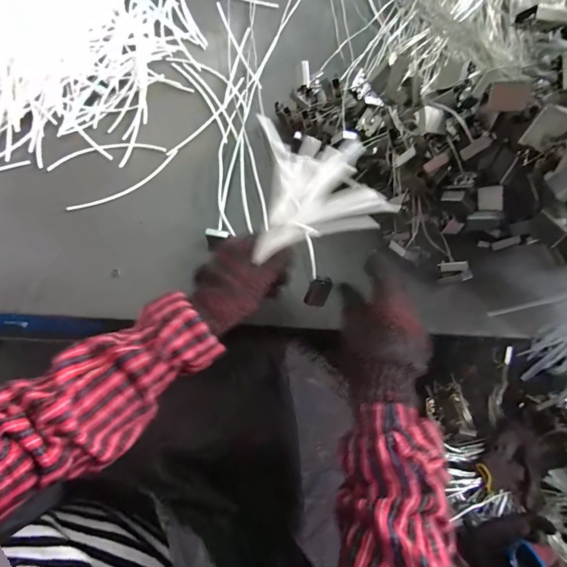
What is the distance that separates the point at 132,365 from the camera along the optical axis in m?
0.327

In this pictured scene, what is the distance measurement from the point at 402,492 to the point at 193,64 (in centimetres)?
68.3

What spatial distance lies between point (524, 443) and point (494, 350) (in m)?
0.174

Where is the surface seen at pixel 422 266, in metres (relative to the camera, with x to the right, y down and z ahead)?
(0.199, -0.024, 0.503)

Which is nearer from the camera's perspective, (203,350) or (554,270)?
(203,350)

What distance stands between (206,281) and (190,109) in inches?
13.85

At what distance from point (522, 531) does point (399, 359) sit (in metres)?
0.543

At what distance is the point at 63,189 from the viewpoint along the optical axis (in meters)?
0.526

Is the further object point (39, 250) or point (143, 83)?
point (143, 83)

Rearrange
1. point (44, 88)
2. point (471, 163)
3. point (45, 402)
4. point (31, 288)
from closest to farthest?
1. point (45, 402)
2. point (471, 163)
3. point (31, 288)
4. point (44, 88)

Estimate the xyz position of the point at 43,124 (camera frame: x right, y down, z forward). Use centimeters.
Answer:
(-38.5, -25.6, 56.3)

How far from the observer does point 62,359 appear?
329mm

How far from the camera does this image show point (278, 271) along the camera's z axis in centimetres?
39.2

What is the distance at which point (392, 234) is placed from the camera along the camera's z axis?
493 mm

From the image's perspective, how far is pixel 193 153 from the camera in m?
0.546

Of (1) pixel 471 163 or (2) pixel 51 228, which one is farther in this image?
(2) pixel 51 228

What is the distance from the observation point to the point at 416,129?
0.412 metres

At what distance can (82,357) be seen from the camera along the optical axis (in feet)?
1.105

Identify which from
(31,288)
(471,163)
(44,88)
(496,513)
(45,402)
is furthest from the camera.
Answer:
(496,513)

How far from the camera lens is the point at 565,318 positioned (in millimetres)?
464

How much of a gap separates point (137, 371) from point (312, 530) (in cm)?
31.0

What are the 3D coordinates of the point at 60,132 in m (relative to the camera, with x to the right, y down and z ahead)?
(-0.354, -0.239, 0.556)

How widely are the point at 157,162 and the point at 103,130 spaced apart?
114 millimetres
